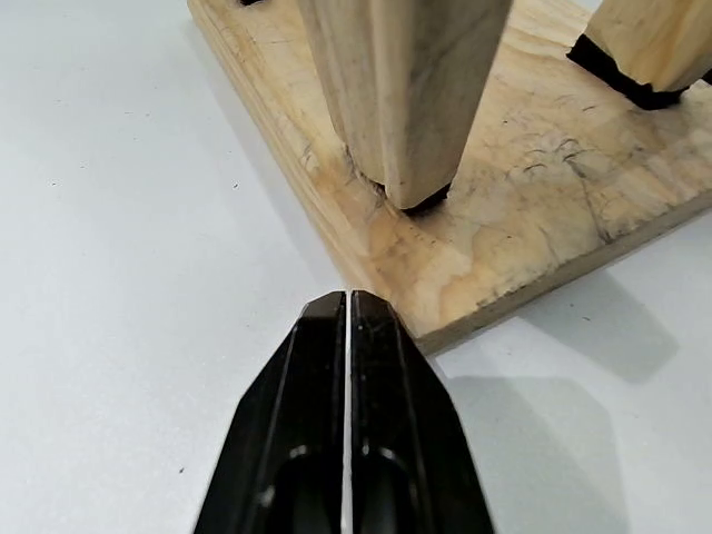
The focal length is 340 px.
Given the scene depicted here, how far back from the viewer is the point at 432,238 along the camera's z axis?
0.339 feet

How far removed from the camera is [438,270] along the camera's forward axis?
9.8 cm

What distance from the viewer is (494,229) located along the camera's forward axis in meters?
0.106
